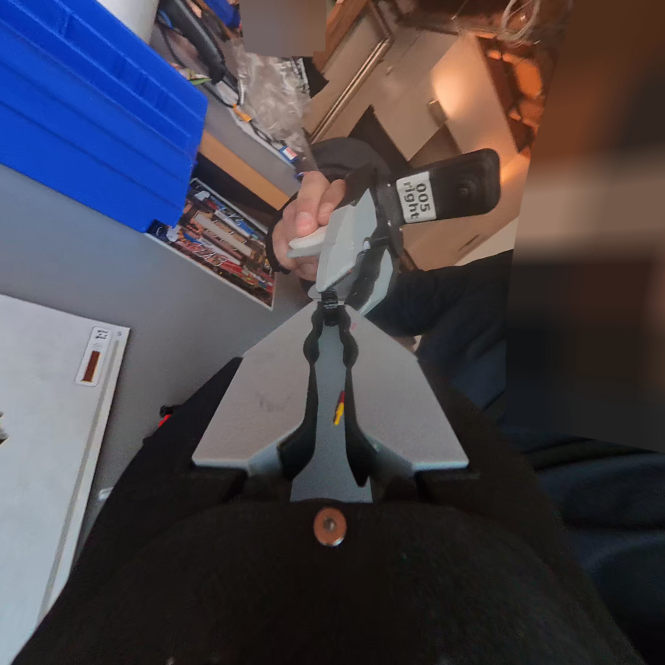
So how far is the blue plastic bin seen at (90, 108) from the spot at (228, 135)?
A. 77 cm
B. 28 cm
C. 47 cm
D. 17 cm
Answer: B.
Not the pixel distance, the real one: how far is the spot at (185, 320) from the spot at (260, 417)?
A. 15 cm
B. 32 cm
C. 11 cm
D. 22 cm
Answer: D.
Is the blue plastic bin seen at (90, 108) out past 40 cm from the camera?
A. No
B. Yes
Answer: A.
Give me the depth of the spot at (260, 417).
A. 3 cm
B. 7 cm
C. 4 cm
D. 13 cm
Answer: B.
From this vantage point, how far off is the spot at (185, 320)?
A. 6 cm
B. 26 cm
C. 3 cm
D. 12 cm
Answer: B.
